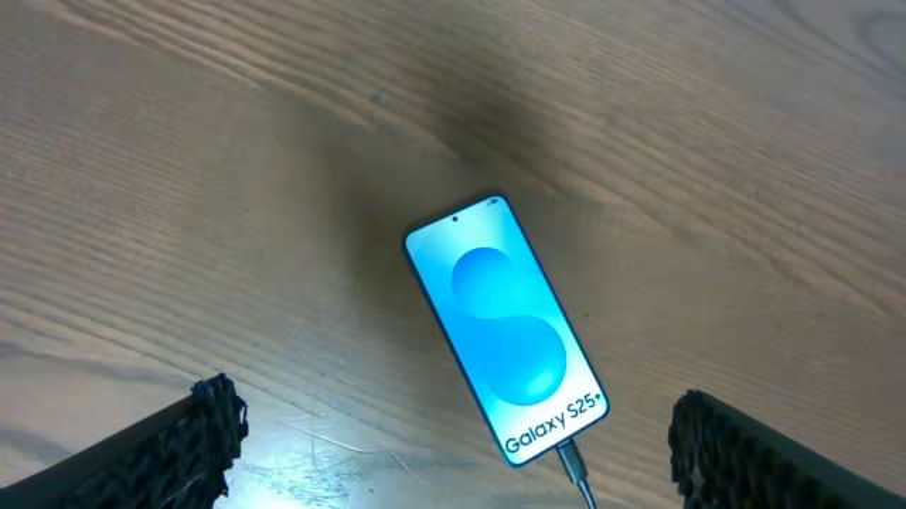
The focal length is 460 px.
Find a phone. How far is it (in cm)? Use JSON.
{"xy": [535, 388], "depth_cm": 28.1}
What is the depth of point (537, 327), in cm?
28.7
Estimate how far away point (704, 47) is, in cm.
36.3
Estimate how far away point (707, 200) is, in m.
0.337
